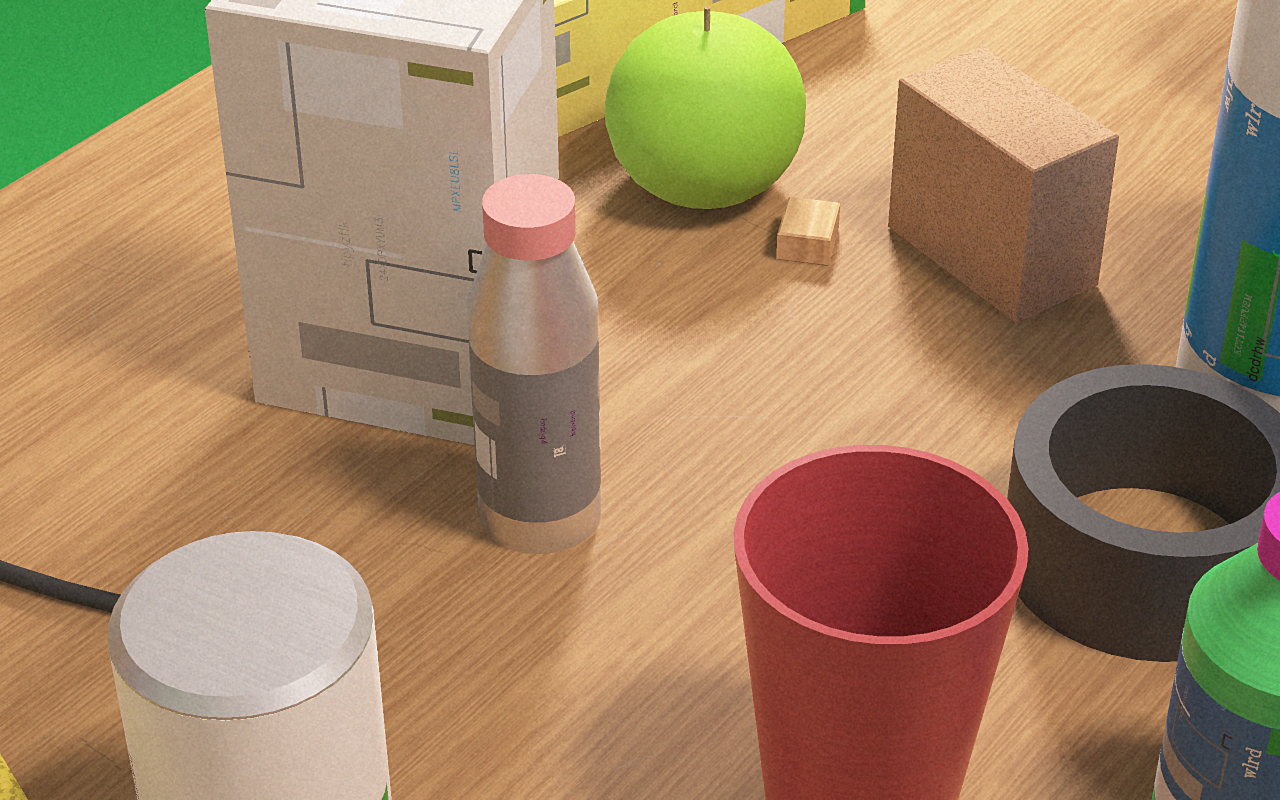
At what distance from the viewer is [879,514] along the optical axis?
76.8cm

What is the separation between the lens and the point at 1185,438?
2.924 feet

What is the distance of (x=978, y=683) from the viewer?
2.380 feet

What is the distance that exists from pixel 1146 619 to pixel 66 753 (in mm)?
354

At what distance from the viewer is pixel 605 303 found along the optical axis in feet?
3.270

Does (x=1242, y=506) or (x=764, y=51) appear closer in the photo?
(x=1242, y=506)

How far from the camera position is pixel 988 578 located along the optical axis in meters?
0.751

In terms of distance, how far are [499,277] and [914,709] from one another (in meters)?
0.206

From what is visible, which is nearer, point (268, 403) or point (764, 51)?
point (268, 403)

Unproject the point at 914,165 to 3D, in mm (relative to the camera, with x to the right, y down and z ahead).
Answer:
(109, -93, 1003)

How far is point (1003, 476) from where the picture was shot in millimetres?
916

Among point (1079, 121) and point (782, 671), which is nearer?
point (782, 671)

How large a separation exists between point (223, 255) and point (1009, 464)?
12.99 inches

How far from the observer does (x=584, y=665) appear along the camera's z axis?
0.843 m

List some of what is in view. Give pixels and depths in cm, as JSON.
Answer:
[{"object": "block", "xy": [808, 231], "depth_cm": 101.1}, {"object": "box", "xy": [1001, 182], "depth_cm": 95.9}]

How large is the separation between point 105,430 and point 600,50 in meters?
0.279

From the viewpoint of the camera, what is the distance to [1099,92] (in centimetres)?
111.4

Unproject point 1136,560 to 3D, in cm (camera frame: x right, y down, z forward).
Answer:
(16.1, 5.2, 81.8)
